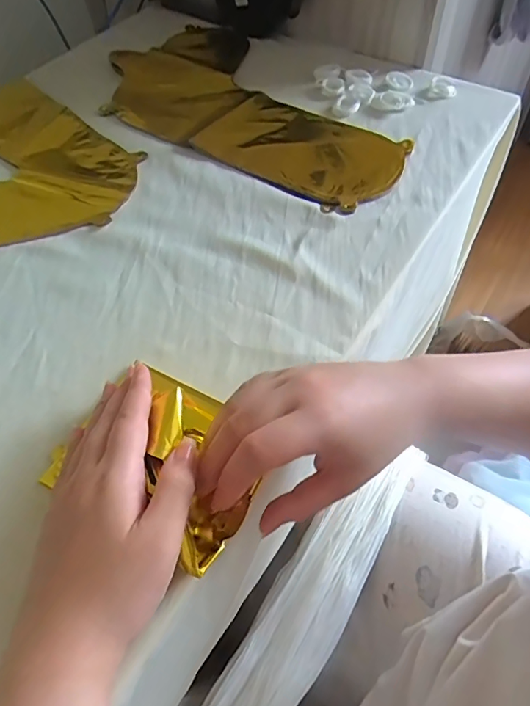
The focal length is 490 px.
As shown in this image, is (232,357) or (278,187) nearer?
(232,357)

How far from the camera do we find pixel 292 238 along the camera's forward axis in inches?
17.03

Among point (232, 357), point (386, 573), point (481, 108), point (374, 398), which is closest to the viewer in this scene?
point (374, 398)

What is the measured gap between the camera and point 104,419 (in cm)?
29.4

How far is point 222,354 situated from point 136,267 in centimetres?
12.2

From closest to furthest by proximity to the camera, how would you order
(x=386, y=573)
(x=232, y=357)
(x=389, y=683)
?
1. (x=232, y=357)
2. (x=389, y=683)
3. (x=386, y=573)

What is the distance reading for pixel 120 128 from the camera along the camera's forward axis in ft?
1.801

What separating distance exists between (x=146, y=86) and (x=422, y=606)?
2.120 feet

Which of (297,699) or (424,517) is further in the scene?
(424,517)

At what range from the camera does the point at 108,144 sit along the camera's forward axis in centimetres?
52.5

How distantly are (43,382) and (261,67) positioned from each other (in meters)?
0.497

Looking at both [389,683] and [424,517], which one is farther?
[424,517]

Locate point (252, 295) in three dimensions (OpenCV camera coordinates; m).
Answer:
(-0.010, -0.047, 0.399)

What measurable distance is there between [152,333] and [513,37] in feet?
2.793

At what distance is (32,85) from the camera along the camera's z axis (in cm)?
59.6

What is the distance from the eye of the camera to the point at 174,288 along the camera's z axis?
40.7cm

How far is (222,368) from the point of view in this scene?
1.175 feet

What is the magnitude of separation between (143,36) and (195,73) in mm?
154

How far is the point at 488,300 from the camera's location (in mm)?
1391

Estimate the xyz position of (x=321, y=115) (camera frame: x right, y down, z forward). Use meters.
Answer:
(0.064, -0.267, 0.546)

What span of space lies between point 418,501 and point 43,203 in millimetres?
477

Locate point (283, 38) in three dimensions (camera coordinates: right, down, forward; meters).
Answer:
(0.025, -0.421, 0.651)

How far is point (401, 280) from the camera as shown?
41.8 cm
